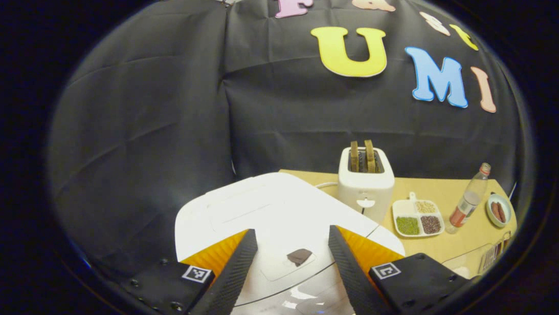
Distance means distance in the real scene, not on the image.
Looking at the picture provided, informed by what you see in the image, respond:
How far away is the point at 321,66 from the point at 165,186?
91.9 cm

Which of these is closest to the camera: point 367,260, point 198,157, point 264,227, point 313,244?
point 367,260

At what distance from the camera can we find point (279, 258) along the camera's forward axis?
12.7 cm

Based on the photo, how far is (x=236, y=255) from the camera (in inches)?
3.72

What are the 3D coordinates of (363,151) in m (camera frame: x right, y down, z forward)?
(0.235, -0.020, 0.416)

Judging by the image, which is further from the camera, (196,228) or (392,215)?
(392,215)

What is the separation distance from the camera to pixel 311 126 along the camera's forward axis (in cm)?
69.2

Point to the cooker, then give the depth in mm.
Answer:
(270,215), 194 mm

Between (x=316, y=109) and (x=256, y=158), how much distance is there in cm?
40.9

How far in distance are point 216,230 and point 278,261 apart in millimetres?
94

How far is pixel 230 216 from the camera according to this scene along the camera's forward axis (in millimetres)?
200

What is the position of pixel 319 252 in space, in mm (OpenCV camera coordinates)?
(36, 102, 127)

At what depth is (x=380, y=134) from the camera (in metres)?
0.598

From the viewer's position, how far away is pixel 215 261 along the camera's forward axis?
8.4cm

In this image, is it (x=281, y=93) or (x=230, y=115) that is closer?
(x=281, y=93)

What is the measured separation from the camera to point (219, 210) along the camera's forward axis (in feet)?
0.695

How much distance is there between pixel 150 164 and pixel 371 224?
2.545 ft

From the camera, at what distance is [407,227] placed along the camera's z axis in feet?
0.955
